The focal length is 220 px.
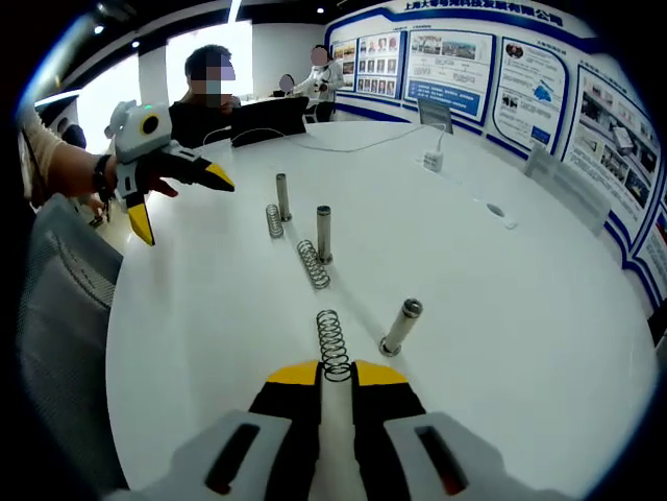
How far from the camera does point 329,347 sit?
0.495 feet

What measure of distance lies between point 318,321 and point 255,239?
122 millimetres

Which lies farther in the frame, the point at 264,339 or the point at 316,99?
the point at 316,99

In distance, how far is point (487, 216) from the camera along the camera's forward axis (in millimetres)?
300

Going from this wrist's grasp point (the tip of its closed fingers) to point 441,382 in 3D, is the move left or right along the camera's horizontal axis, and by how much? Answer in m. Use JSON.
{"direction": "right", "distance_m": 0.073}

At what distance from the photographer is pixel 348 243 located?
0.763 feet

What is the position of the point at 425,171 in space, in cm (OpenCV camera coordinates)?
(18.2, -17.8, 40.4)

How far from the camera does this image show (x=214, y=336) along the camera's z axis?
5.85 inches

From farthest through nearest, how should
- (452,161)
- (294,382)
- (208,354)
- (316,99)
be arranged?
(316,99), (452,161), (208,354), (294,382)

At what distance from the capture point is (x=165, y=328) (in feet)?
0.477

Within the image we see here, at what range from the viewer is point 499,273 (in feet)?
0.688

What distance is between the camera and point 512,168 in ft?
2.006

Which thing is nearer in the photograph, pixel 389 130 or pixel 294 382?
pixel 294 382

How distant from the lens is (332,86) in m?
1.841

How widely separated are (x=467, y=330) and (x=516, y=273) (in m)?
0.130

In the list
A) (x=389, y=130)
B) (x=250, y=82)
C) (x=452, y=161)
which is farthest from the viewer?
(x=250, y=82)

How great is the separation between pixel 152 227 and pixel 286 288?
26.0 centimetres

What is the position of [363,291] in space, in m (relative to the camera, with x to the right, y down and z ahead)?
(0.022, 0.029, 0.189)

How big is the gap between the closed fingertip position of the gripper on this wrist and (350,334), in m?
0.035

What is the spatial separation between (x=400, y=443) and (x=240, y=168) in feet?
1.525

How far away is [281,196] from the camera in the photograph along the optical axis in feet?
0.772

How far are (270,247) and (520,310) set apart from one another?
282mm

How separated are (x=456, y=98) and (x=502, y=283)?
7.755ft

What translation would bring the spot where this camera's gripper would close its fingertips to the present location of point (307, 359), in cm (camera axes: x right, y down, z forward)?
(-2.5, 1.0, 1.8)

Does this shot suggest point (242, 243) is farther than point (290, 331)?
Yes

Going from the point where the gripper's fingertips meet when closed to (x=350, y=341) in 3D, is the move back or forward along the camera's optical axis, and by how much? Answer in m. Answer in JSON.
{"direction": "forward", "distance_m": 0.030}

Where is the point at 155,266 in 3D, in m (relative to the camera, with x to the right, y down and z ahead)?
(-0.215, 0.010, 0.195)
